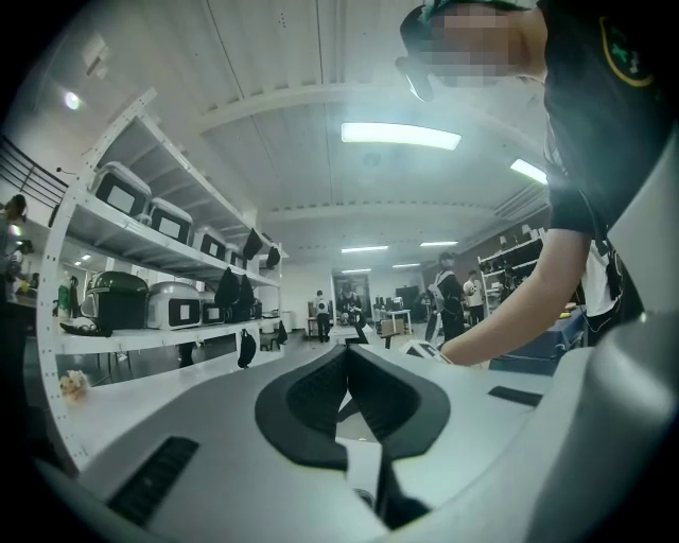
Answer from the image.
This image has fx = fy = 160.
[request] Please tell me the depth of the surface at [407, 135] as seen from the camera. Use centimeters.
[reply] About 112.9 centimeters.
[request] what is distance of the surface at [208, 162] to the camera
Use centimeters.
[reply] About 122.6 centimeters.
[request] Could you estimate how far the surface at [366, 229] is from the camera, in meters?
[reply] About 3.669 meters.
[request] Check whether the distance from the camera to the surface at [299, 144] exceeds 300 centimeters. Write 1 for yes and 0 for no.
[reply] 0
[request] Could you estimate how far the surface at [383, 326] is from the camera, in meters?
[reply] About 4.700 meters.
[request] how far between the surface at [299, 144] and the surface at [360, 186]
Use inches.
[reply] About 43.5 inches.
